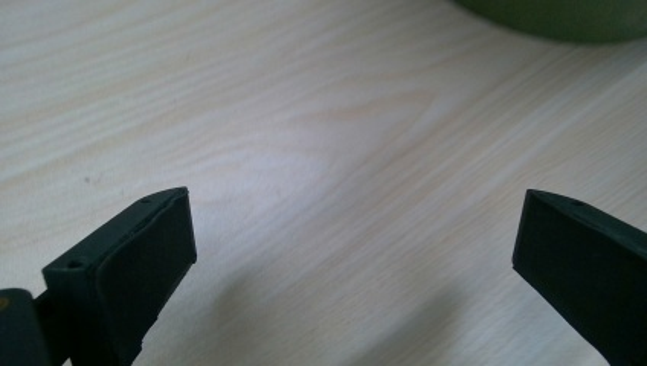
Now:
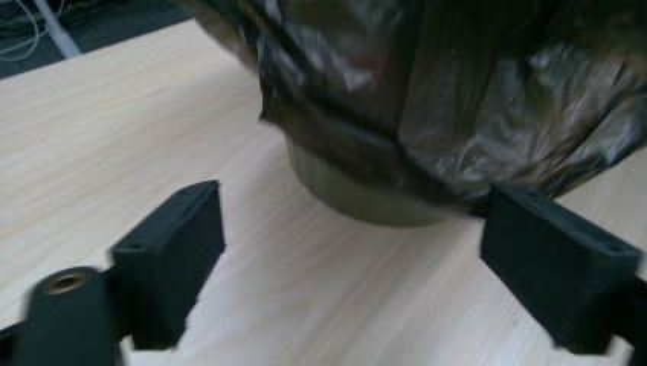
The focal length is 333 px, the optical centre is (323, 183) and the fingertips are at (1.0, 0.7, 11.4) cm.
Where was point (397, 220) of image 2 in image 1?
[553, 31]
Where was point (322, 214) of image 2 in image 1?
[450, 14]
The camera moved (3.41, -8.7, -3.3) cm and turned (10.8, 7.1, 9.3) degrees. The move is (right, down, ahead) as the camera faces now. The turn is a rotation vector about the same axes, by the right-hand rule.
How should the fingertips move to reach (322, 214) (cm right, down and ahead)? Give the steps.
Same point in image 1: (450, 14)
Lens distortion: small
Corrected for the turn = (450, 14) rotated by (-10.8, -7.1, -9.3) degrees = (376, 78)
Shift in y = 78 - 214 = -136 px
Pixels from centre = 78 - 183 = -105 px
Depth = (focal length × move down - pixels from centre × move ahead) / shift = (333 × (-8.7) - (-105) × (-3.3)) / (-136) = (-2897.1 - 346.5) / (-136) = -3243.6 / (-136) = 23.8 cm
Right of the camera = (x - centre x) × depth / focal length = (322 - 323) × 23.8 / 333 = -0.1 cm
Down from the camera = (y - centre y) × depth / focal length = (214 - 183) × 23.8 / 333 = 2.2 cm
Offset = (right, down, depth) - fingertips = (-0.1, 2.2, 23.8) - (1.0, 0.7, 11.4) = (-1.1, 1.5, 12.4) cm
Would the fingertips close on that exact spot? no
